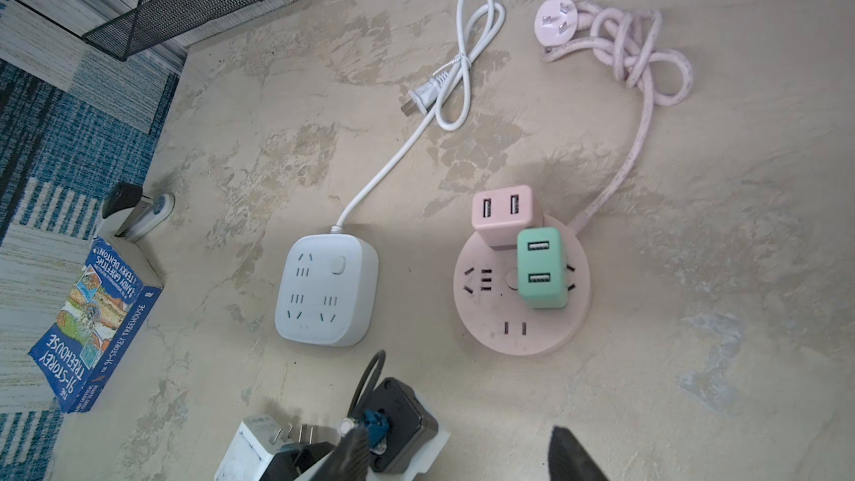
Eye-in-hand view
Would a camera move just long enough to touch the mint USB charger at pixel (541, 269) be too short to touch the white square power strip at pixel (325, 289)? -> Yes.
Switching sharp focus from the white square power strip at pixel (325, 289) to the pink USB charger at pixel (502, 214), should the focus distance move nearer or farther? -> Nearer.
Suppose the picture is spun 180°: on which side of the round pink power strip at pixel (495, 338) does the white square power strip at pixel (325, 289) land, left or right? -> Right.
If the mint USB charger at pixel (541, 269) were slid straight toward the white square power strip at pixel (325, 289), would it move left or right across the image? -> Left.
